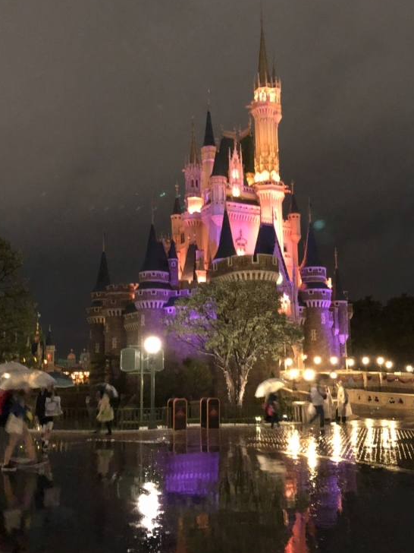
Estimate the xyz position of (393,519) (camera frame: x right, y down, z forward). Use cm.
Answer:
(243, 316, 689)

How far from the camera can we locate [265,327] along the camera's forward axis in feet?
115

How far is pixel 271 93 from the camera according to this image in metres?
73.4

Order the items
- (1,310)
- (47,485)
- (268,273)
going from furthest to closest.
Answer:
(268,273), (1,310), (47,485)

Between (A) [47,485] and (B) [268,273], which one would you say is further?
(B) [268,273]

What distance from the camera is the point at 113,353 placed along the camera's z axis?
66749 millimetres

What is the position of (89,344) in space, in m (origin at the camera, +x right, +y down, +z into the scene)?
(-16.73, 9.75, 78.74)

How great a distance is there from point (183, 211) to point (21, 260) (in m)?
51.8

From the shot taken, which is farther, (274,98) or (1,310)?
(274,98)

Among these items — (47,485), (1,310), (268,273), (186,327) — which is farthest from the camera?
(268,273)

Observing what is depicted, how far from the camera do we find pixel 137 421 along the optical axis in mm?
21817

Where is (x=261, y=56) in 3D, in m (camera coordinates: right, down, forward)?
(7.63, -30.62, 76.66)

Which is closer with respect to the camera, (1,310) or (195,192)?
(1,310)

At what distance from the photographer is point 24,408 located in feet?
37.8

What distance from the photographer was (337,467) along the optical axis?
36.3 feet

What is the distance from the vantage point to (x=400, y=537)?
20.0 feet

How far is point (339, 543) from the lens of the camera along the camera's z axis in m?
5.96

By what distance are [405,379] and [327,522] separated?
129 ft

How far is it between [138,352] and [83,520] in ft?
46.2

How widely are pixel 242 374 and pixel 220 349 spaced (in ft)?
9.19

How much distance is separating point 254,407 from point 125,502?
22.3 m

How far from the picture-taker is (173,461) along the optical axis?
12.4 metres

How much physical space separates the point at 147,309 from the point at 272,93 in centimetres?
3495
